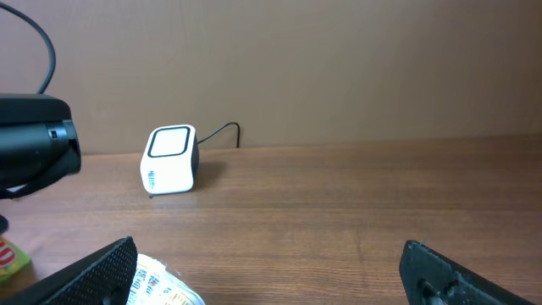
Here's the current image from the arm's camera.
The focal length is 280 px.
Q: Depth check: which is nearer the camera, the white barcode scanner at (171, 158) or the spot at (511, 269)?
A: The spot at (511, 269).
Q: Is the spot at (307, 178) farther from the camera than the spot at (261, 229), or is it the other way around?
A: The spot at (307, 178).
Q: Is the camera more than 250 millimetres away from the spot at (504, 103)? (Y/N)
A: Y.
